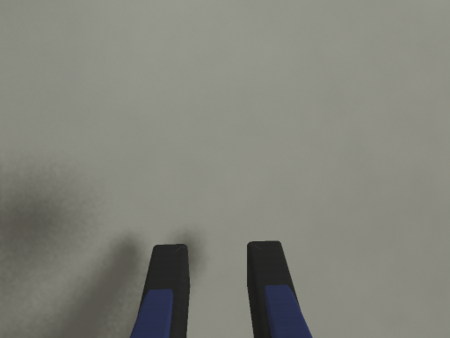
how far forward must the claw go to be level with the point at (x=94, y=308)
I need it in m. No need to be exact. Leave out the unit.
0.04
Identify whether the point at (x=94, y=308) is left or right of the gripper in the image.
left
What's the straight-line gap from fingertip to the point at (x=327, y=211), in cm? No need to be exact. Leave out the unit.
10
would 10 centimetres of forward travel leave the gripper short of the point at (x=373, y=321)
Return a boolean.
false
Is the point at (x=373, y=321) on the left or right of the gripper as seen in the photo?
right
